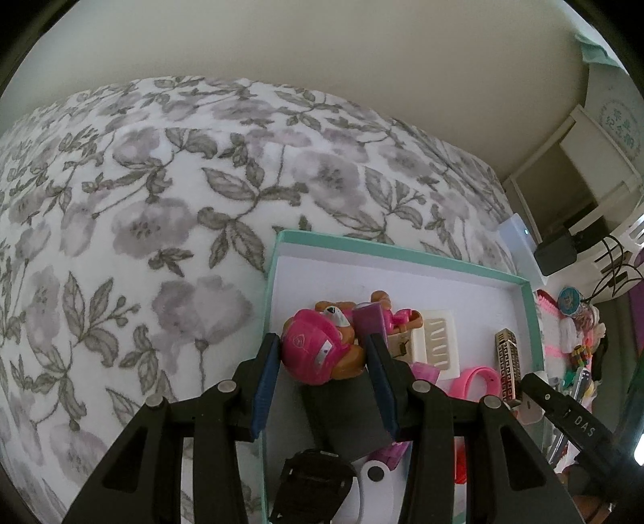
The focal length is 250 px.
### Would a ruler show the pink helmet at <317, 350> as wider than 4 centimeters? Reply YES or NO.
NO

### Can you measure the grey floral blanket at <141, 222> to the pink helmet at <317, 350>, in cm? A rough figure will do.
16 centimeters

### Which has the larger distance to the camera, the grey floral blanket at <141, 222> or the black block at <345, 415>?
the grey floral blanket

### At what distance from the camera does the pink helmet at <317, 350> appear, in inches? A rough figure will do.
4 inches

